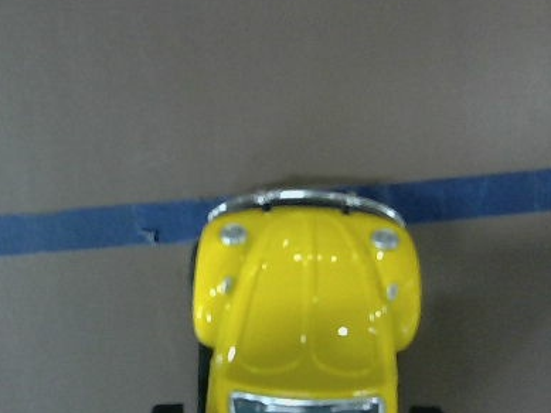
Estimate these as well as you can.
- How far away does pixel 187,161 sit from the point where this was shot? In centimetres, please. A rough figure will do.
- 16 centimetres
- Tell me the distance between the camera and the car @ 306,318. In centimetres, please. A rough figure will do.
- 14 centimetres
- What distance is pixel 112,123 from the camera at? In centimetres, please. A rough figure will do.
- 16 centimetres
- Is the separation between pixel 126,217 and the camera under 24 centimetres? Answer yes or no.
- yes
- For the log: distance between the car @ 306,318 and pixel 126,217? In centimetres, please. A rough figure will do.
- 5 centimetres
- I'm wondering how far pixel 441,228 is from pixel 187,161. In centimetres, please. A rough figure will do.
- 6 centimetres
